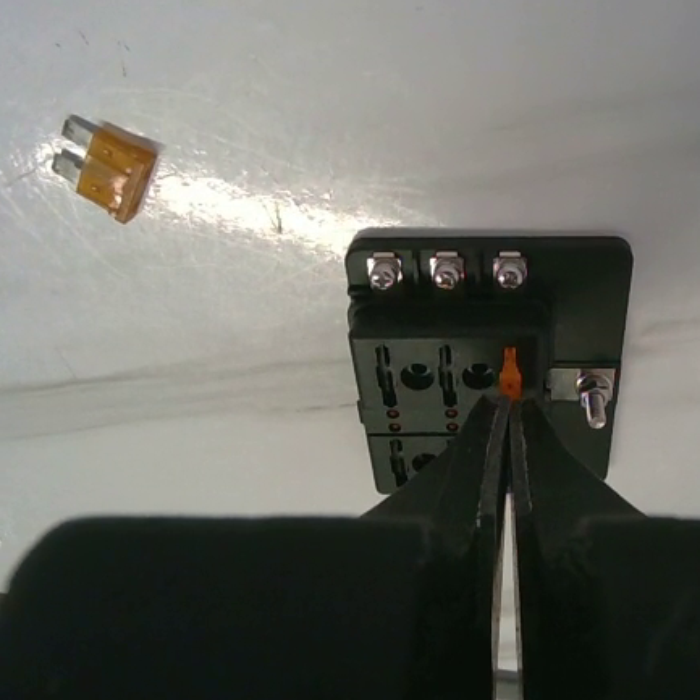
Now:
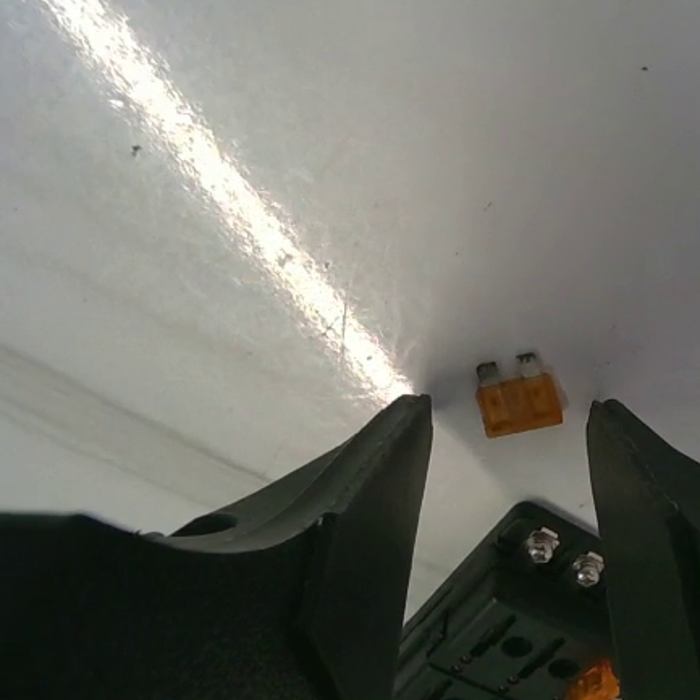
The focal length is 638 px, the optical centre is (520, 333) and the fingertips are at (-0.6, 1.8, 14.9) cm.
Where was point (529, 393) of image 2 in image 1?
[105, 159]
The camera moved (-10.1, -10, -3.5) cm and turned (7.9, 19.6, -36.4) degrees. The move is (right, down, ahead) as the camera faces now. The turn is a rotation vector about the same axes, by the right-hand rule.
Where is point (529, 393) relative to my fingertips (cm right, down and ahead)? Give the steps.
Same point in image 1: (105, 159)
Lens distortion: small
With the camera's turn undone = (105, 159) rotated by (-7.9, -19.6, 36.4) degrees = (-16, -123)
Shift in x = -16 − 529 = -545 px
Pixels from centre = -16 − 520 = -536 px
Depth = (focal length × move right − pixels from centre × move ahead) / shift = (638 × (-10.1) − (-536) × (-3.5)) / (-545) = (-6443.8 − 1876) / (-545) = -8319.8 / (-545) = 15.3 cm
Right of the camera = (x − centre x) × depth / focal length = (529 − 520) × 15.3 / 638 = 0.2 cm
Down from the camera = (y − centre y) × depth / focal length = (393 − 333) × 15.3 / 638 = 1.4 cm
Offset = (right, down, depth) − fingertips = (0.2, 1.4, 15.3) − (-0.6, 1.8, 14.9) = (0.8, -0.4, 0.4) cm
Between the fingers? maybe
